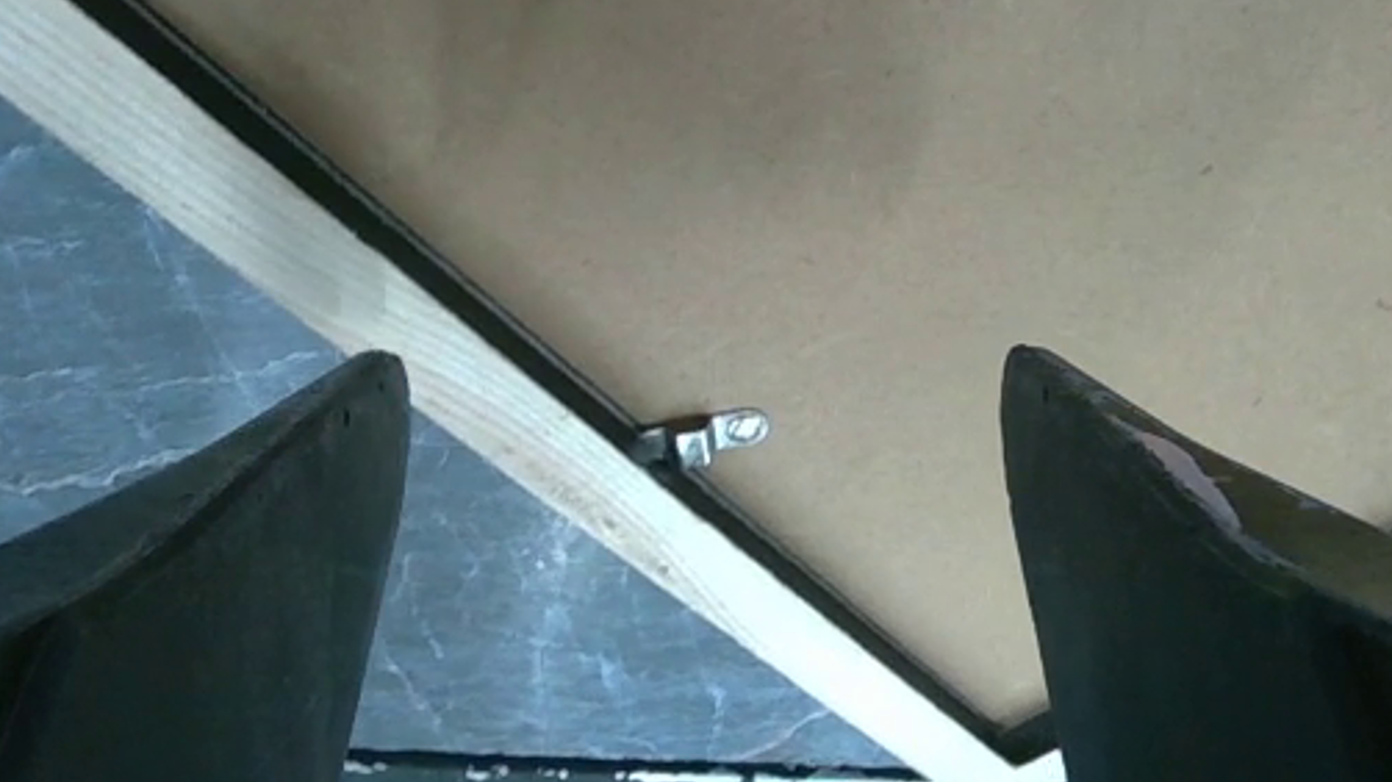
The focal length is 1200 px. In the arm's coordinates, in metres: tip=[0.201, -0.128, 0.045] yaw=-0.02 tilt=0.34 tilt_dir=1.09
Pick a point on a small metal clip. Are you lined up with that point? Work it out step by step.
Small metal clip: pixel (683, 442)
Going straight down, the gripper lands at: (669, 250)
Gap right in the picture ≈ 0.002 m
Gap up in the picture ≈ -0.038 m
Picture right, in the arm's axes = (cos(yaw), sin(yaw)) = (cos(-0.02), sin(-0.02)) = (1.000, -0.020)
Picture up, in the arm's axes = (-sin(yaw), cos(yaw)) = (0.020, 1.000)
Move = gap right × picture right + gap up × picture up = 0.002 × (1.000, -0.020) + (-0.038) × (0.020, 1.000) = (0.001, -0.038) m
Target = tip + move = (0.201, -0.128) + (0.001, -0.038) = (0.202, -0.166) m
Length of the move = √(0.001² + (-0.038)²) = 0.038 m
Lined up (within 0.02 m)? 0.038 ≥ 0.02, so no
